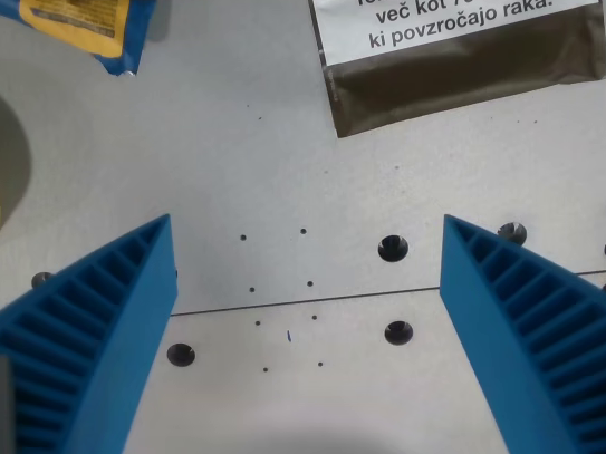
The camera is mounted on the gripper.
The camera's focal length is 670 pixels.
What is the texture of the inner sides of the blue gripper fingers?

Ridged, with parallel slanted ribs

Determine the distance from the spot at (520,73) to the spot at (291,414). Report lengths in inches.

10 inches

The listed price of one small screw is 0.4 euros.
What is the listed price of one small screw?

0.4 euros

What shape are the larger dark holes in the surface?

The larger dark holes are round.

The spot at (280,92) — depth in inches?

14 inches

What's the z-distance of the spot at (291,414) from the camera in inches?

18 inches

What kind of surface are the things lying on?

A smooth grey surface with holes

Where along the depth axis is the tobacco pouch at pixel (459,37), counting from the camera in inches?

14 inches

